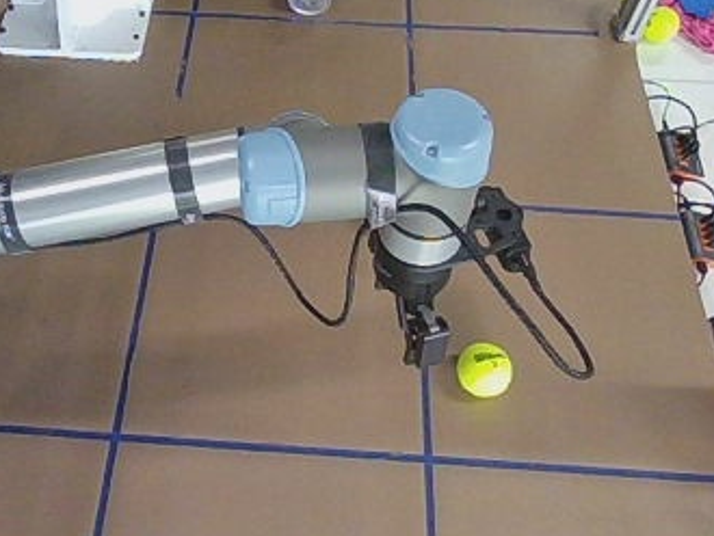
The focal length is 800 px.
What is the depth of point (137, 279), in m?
1.15
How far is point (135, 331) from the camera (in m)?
1.11
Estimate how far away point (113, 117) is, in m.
1.34
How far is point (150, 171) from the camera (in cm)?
72.3
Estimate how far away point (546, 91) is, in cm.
137.2
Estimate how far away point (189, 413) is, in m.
1.04
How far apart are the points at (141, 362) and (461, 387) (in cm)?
43.0
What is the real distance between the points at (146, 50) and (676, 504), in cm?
105.9
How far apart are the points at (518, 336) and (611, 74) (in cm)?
56.5
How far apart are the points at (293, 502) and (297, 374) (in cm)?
16.7
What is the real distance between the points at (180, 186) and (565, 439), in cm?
62.9
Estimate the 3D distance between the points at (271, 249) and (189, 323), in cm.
16.7
